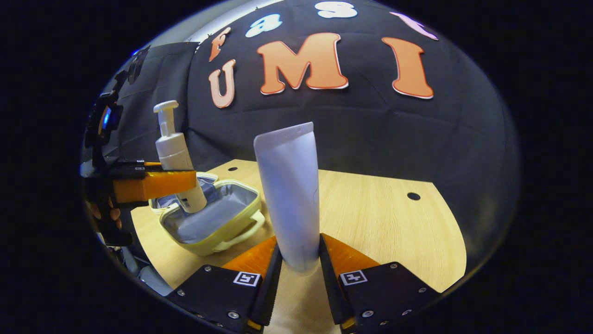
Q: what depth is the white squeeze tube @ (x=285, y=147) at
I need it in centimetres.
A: Roughly 7.6cm
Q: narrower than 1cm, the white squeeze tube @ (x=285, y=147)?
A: No
